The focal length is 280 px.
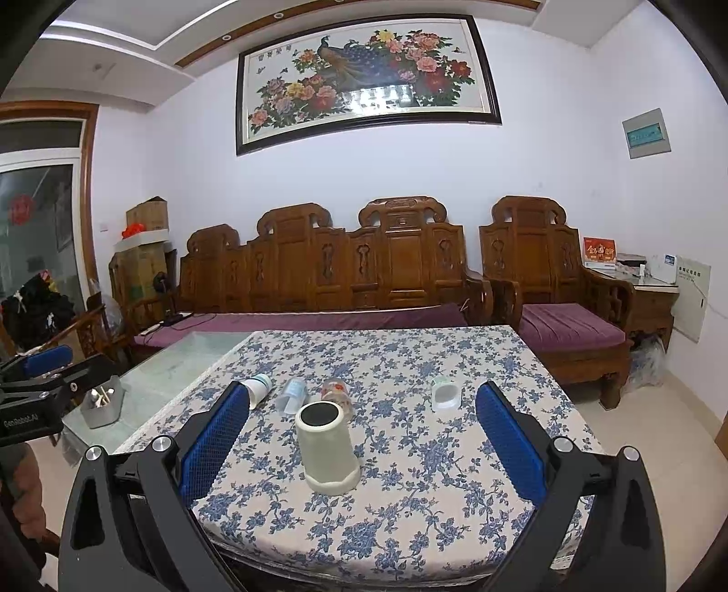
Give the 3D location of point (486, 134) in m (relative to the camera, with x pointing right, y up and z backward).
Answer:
(0.778, 1.081, -1.382)

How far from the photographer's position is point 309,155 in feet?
5.339

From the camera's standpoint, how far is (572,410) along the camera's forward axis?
44.2 centimetres

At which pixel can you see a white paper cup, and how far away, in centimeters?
[256, 390], 58.5 centimeters

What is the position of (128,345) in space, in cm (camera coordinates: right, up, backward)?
(-169.8, -28.1, -149.6)

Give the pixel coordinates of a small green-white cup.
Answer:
(446, 394)

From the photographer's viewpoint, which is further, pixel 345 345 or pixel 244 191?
pixel 244 191

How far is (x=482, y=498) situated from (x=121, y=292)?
91.15 inches

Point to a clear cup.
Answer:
[292, 395]

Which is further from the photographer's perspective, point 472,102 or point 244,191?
point 244,191

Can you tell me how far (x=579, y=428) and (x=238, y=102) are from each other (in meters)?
2.559

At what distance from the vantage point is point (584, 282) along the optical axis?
1.304 meters

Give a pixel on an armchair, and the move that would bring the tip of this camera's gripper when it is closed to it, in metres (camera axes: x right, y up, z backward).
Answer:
(560, 292), offset (1.208, 0.128, -1.271)

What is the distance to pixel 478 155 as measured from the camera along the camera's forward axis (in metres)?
1.435

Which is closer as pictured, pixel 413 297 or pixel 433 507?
pixel 433 507

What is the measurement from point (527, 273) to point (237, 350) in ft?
5.151

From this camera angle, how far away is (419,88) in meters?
1.361

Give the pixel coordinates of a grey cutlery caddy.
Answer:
[103, 403]

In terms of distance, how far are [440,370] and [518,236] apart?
47.60 inches

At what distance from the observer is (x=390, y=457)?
0.430 metres

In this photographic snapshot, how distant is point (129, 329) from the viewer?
149.2 cm

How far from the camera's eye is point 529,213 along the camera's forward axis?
142.3 cm

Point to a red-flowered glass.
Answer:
(338,395)
